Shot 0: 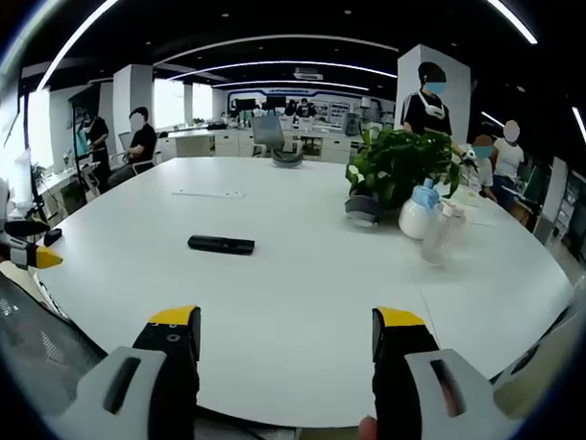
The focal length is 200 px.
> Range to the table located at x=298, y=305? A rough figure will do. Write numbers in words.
Thirty-one centimetres
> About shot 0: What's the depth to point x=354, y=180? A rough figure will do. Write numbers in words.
Sixty-two centimetres
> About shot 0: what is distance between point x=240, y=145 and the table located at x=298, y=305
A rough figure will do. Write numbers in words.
Two hundred seventy-seven centimetres
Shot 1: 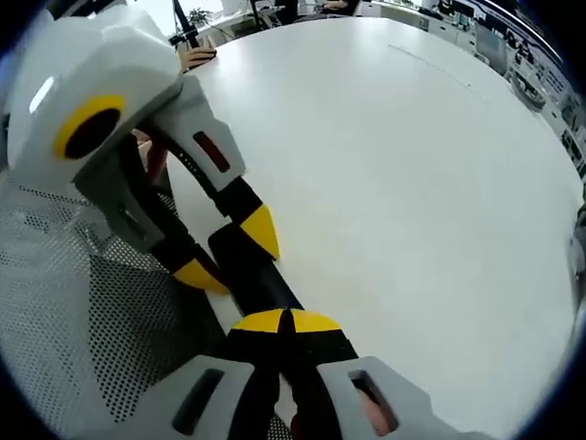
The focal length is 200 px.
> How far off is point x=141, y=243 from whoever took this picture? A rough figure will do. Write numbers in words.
Ten centimetres
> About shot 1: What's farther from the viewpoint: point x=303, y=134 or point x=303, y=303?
Point x=303, y=134
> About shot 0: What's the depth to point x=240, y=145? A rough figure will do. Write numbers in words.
Two hundred sixty-nine centimetres
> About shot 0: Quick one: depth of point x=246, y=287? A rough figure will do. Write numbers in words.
Thirty-three centimetres
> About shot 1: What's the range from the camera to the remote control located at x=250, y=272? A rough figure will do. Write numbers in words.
Fourteen centimetres
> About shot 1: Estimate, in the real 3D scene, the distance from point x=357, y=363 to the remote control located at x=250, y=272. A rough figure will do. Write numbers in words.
Ten centimetres
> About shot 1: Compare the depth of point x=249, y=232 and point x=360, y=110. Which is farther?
Point x=360, y=110
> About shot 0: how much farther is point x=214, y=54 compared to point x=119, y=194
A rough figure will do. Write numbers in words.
Two hundred sixty-eight centimetres
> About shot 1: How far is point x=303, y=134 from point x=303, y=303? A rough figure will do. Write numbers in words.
Seventeen centimetres
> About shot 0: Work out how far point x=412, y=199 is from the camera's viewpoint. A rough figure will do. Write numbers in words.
Forty-six centimetres
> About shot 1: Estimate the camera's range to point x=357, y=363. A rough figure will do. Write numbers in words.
Five centimetres
